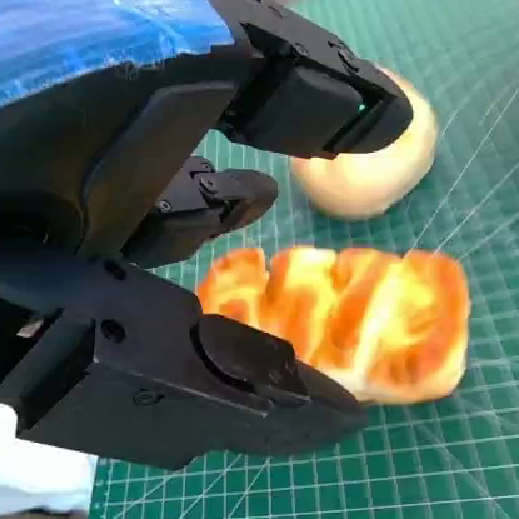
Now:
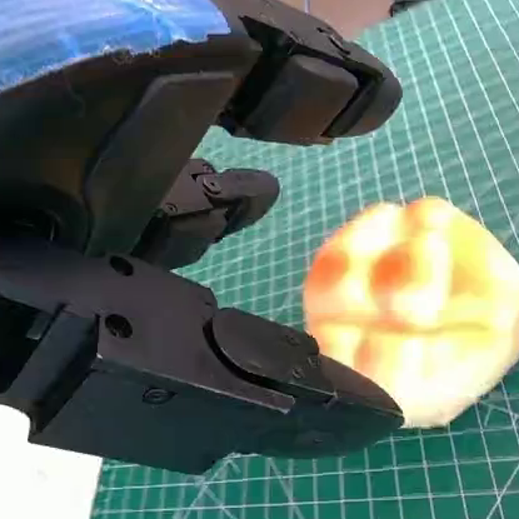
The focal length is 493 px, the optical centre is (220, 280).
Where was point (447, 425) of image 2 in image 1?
[382, 215]
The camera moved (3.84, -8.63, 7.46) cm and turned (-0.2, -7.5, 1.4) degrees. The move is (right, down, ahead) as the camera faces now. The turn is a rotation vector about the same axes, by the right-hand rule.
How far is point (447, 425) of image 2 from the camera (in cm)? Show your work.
In image 1: (382, 215)
Lens distortion: small
With the camera's turn undone = (382, 215) rotated by (0.2, 7.5, -1.4) degrees = (455, 205)
Parallax in y = 205 - 425 = -220 px
Pixels from centre = 205 - 280 = -75 px
Depth = (focal length * move down - pixels from centre * move ahead) / parallax = (493 * (-8.63) - (-75) * 7.46) / (-220) = (-4254.59 - (-559.5)) / (-220) = -3695.09 / (-220) = 16.8 cm
